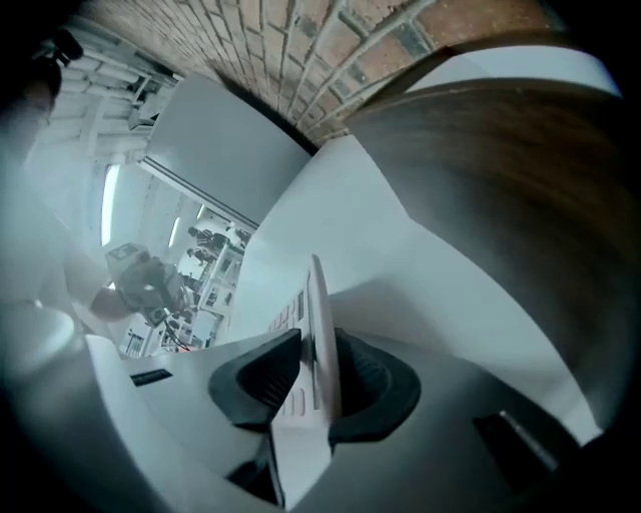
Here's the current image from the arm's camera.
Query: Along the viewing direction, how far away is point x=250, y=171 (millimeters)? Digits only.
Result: 681
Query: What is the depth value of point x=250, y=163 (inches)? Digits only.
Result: 26.0
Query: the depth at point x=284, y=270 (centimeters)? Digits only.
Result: 27.0
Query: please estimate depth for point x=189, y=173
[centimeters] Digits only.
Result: 58.5
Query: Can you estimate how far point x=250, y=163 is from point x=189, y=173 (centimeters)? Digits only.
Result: 33.2
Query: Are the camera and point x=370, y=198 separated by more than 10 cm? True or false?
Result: true
